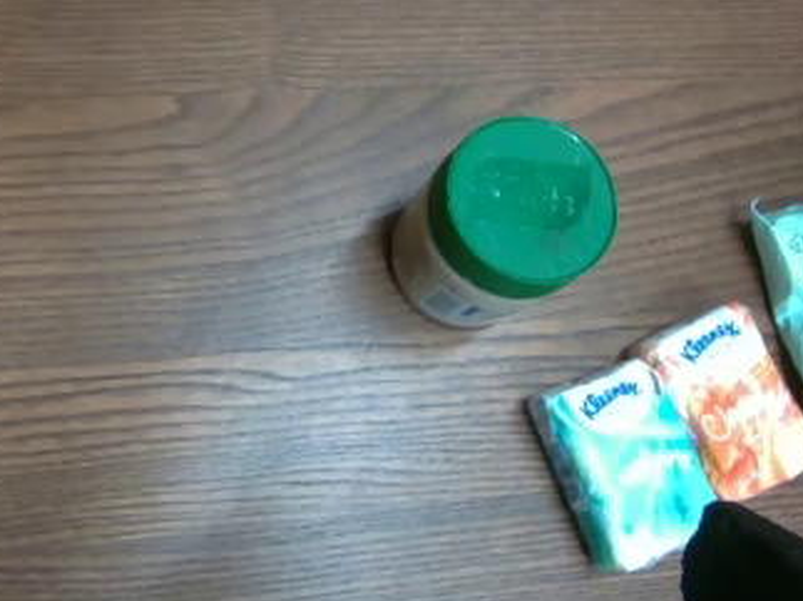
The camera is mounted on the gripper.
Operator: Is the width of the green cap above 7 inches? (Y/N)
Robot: N
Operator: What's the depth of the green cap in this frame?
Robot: ~11.5 inches
